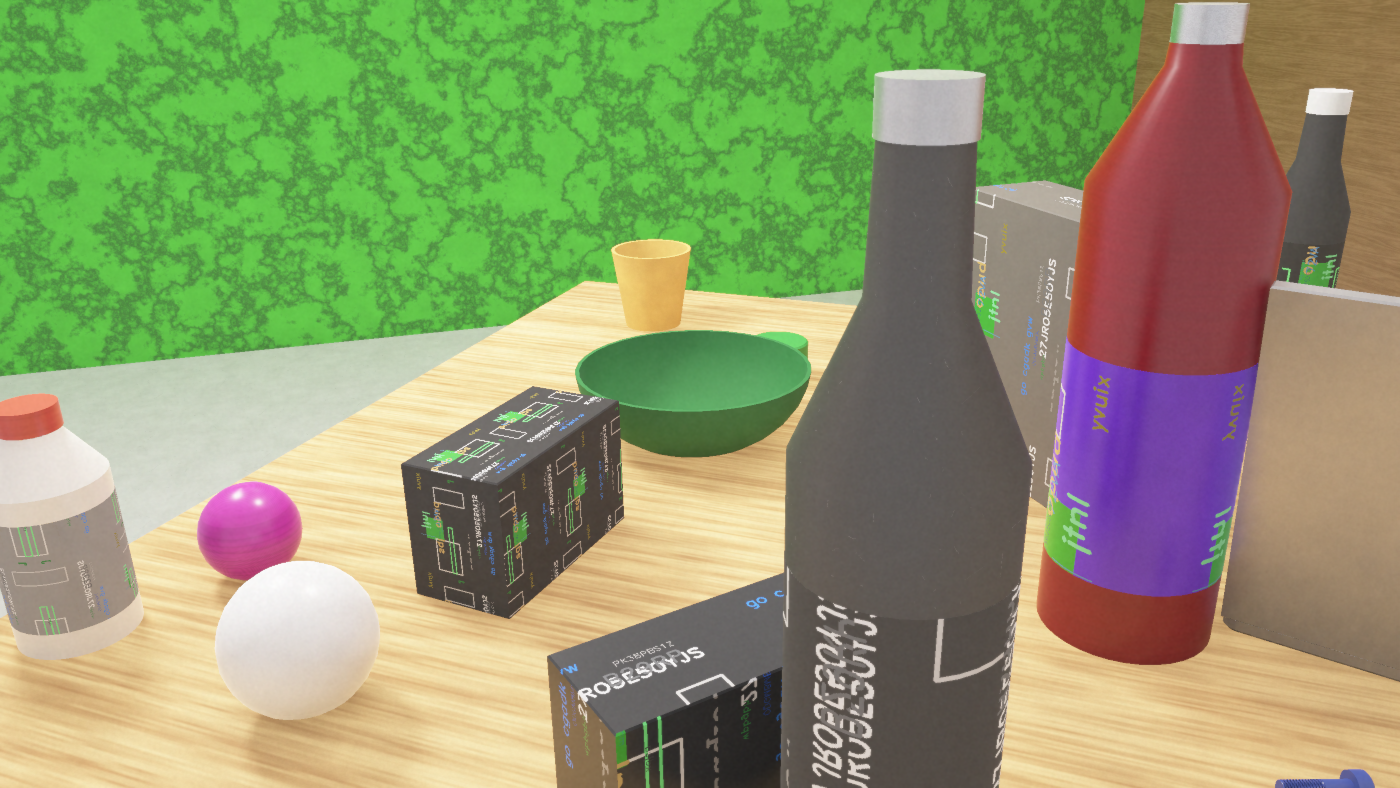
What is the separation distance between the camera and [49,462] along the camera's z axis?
0.542 meters

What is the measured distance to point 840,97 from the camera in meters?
3.762

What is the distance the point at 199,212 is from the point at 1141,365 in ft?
10.949

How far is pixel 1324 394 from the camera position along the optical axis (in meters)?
0.489

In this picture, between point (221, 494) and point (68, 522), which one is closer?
point (68, 522)

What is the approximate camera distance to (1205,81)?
469 millimetres

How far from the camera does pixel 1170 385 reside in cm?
49.4

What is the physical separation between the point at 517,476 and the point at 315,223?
3097mm

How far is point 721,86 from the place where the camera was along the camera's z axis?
3630 millimetres

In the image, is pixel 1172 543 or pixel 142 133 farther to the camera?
pixel 142 133

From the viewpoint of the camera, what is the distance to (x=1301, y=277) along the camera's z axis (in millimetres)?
881

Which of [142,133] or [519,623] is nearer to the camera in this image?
[519,623]

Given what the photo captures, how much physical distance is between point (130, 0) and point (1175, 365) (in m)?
3.333

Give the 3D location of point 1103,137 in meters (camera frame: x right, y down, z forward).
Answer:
(1.520, -0.966, 4.114)

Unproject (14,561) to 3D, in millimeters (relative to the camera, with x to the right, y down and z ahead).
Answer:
(-342, 83, 544)

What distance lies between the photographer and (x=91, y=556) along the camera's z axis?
22.00 inches

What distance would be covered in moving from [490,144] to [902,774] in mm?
3352
